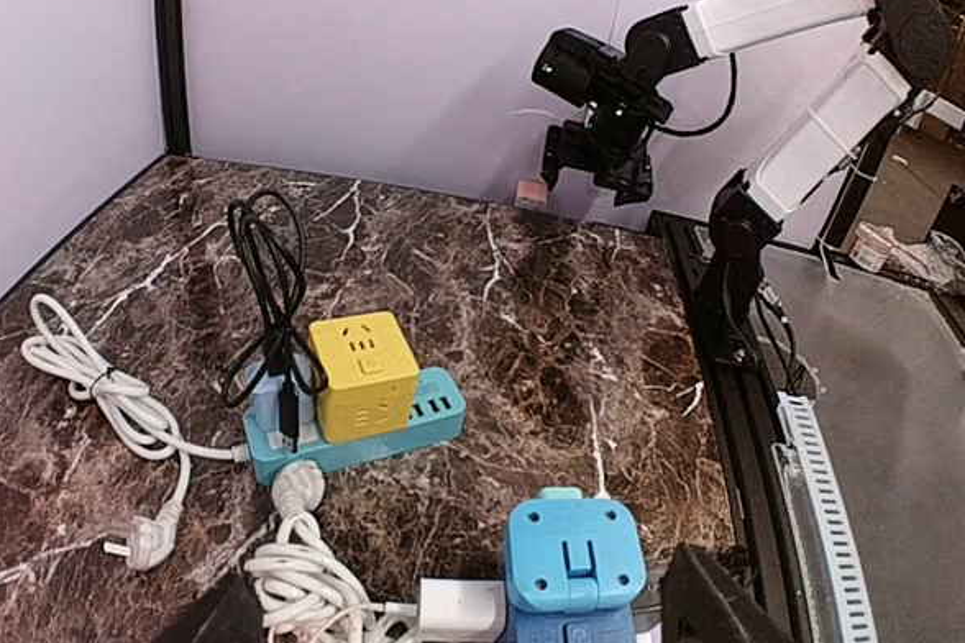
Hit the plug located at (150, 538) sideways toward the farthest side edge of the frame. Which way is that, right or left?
right

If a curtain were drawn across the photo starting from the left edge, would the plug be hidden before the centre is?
yes

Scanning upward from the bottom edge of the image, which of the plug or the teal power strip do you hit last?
the teal power strip

